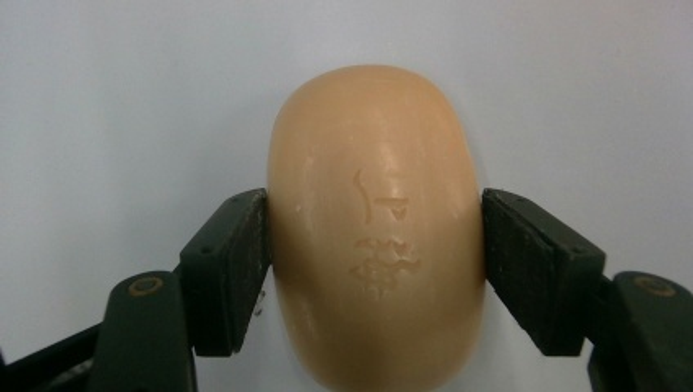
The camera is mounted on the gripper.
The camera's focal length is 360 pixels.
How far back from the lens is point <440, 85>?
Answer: The camera is 11.3 cm from point <440, 85>.
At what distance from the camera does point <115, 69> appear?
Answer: That's 11.6 cm.
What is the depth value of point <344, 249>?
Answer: Around 7.8 cm.
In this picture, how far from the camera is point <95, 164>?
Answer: Its depth is about 11.4 cm.
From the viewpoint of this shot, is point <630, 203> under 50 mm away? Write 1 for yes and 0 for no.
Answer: 0
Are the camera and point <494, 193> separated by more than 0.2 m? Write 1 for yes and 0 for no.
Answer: 0
